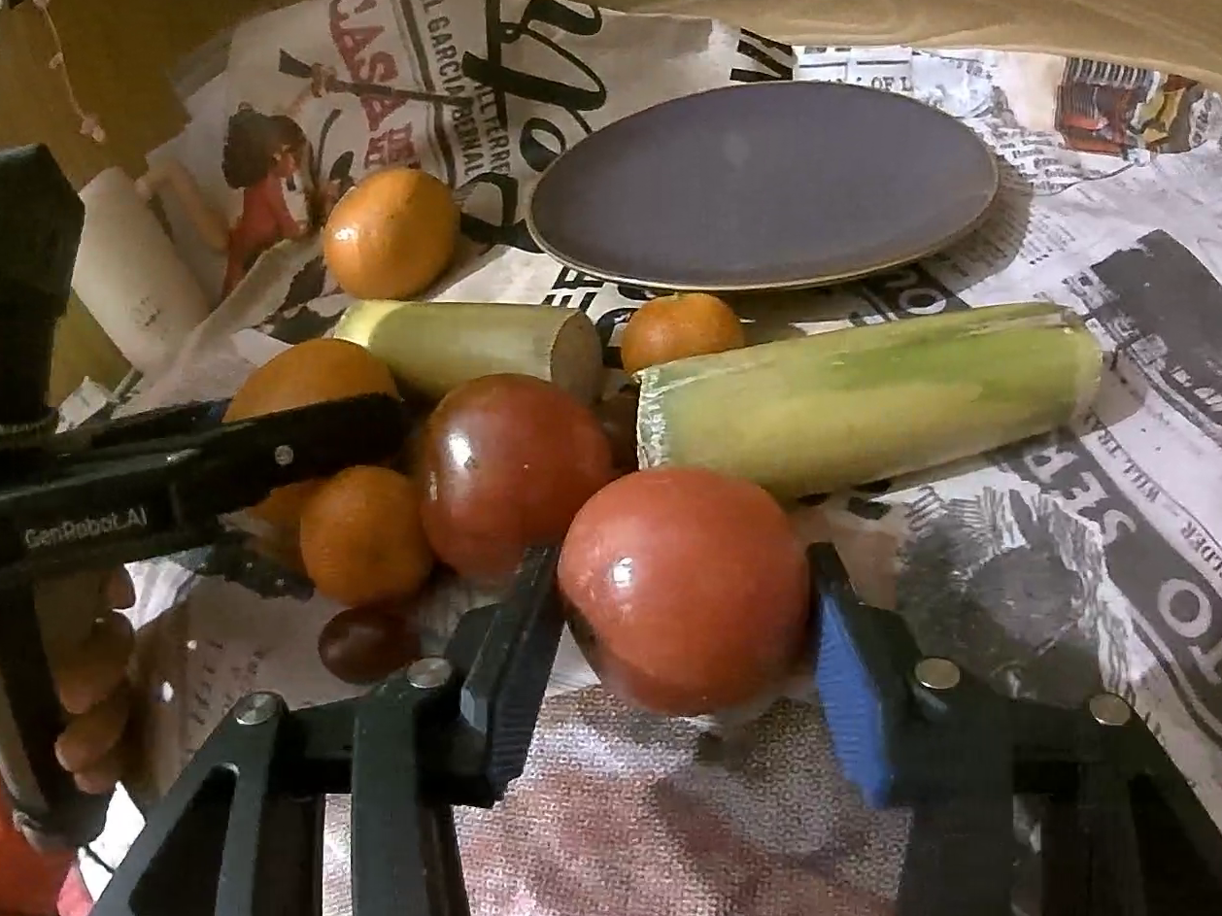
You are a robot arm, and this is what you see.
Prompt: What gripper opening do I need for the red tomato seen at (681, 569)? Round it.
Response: It measures about 0.04m.

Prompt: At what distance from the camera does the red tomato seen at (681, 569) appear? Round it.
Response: That's 0.09m.

